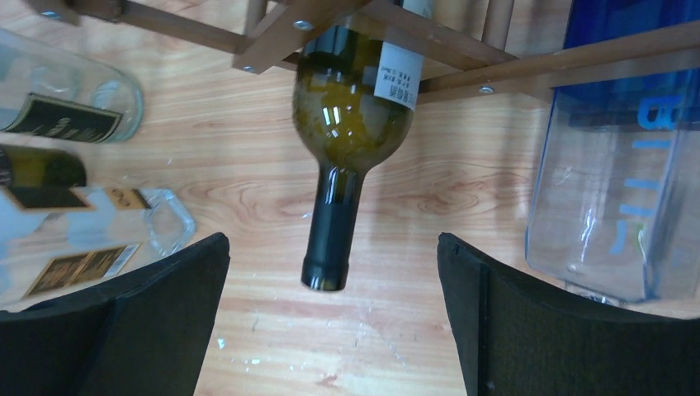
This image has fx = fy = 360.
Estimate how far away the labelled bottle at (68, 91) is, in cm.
33.0
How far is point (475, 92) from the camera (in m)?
0.199
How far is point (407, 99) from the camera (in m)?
0.192
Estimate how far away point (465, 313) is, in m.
0.114
